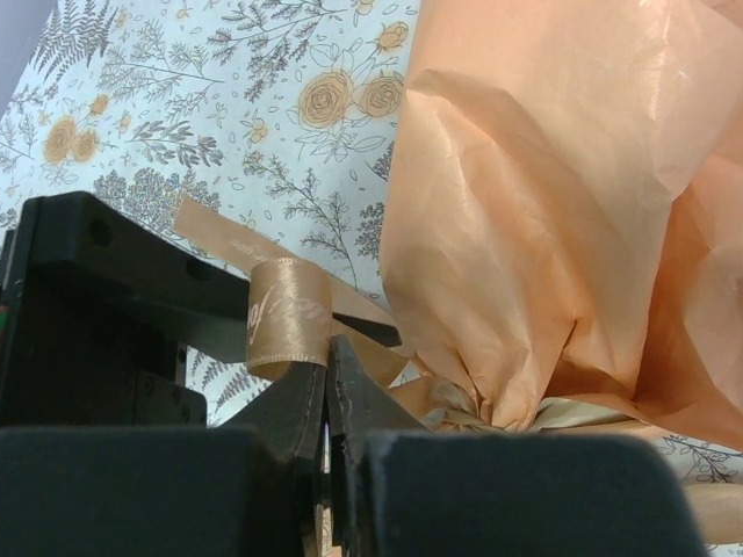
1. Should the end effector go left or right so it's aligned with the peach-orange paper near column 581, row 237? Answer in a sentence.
The lateral correction needed for the peach-orange paper near column 581, row 237 is to the right.
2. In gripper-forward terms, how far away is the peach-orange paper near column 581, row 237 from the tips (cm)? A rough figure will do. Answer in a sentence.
Measured along the approach axis, the fingertips are short of the peach-orange paper near column 581, row 237 by 3 centimetres.
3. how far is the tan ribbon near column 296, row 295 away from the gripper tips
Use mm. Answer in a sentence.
The separation between the fingertips and the tan ribbon near column 296, row 295 measures 29 millimetres.
